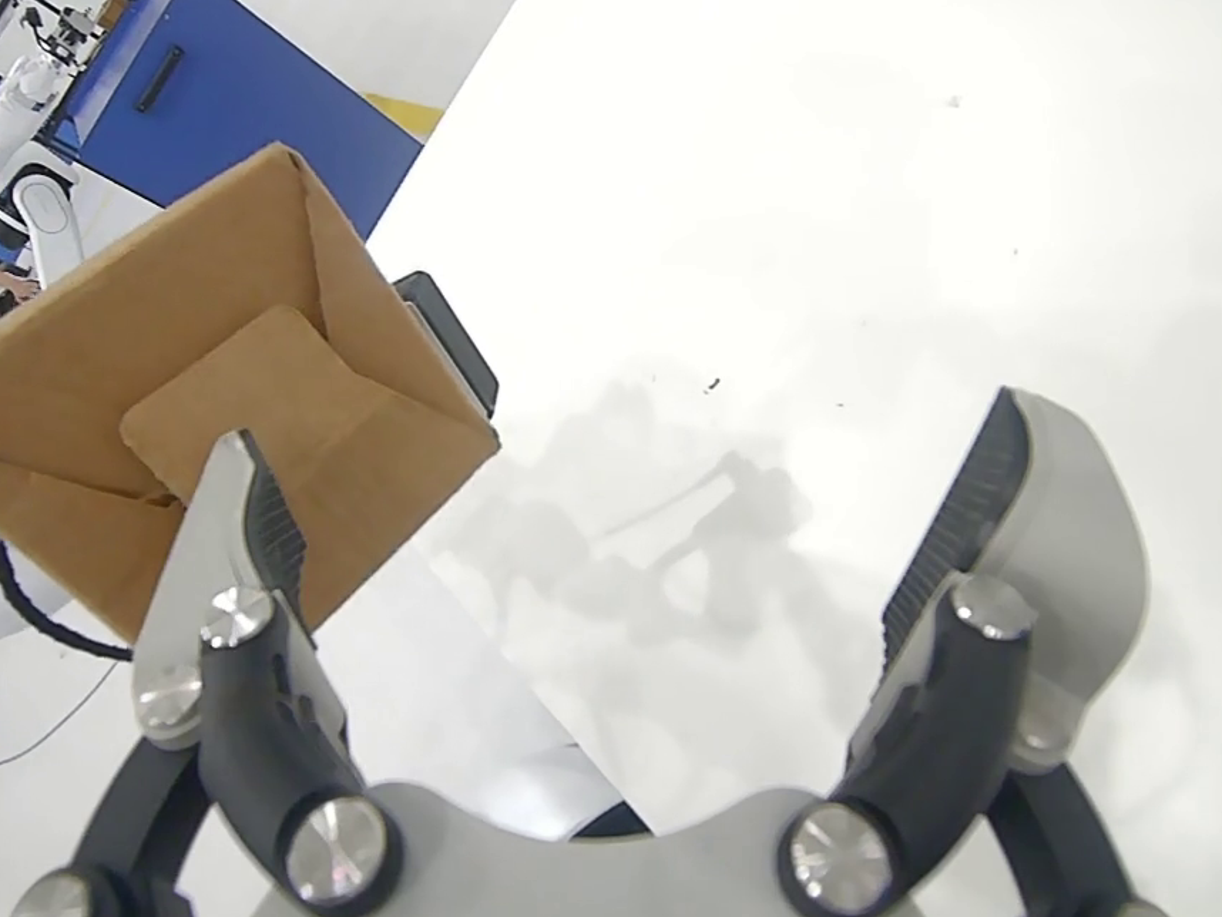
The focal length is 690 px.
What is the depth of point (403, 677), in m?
1.376
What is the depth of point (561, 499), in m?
0.440
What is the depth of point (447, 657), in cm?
133.2
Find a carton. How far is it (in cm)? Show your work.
Location: (73, 397)
Edge pixels: (33, 561), (404, 301)
Apparent size = sqrt((404 - 33)^2 + (561 - 301)^2) = 453 px
Physical size: about 8.7 cm
Depth = focal length * physical size / apparent size = 690 * 8.7 / 453 = 13.3 cm
